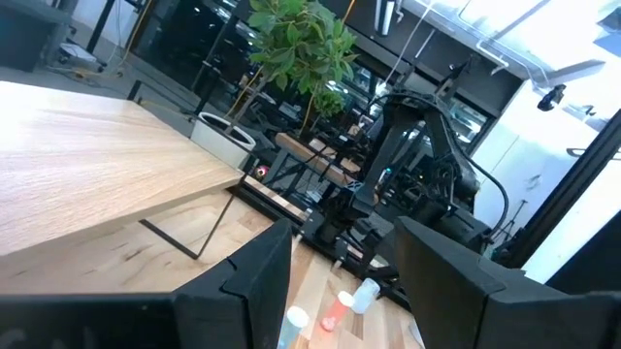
Weighing the point at 41,186 against the point at 250,249 for camera distance, the nearer is the point at 250,249.
The point at 326,317 and the point at 250,249 are 18.5 inches apart.
The Euclidean distance from the point at 460,250 to the point at 41,186 measures 9.5 inches.
